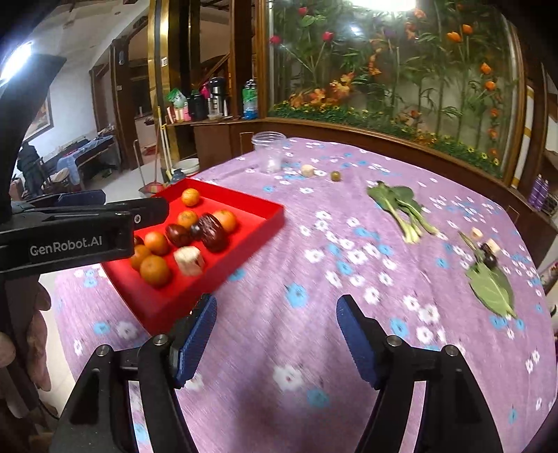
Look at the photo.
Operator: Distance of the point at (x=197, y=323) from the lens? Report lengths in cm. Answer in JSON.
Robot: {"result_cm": 9}
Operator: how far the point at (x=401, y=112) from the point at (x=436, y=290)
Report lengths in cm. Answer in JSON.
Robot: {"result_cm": 128}
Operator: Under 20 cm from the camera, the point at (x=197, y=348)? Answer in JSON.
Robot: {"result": true}
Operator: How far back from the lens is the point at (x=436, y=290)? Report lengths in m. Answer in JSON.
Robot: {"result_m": 0.21}
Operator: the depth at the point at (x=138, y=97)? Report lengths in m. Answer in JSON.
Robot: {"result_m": 3.17}
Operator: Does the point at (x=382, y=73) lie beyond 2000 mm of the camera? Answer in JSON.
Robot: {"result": false}
